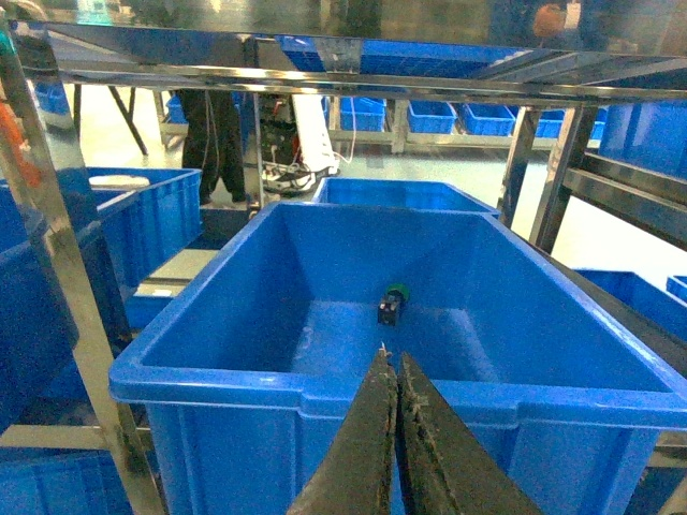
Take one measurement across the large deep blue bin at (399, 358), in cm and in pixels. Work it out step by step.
Actual span ≈ 35.0 cm
Opposite edges: (117, 358), (659, 358)
Span in the image = 659 - 117 = 542 px
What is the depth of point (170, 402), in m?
0.241
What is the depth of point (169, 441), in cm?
26.5
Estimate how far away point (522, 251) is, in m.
0.508
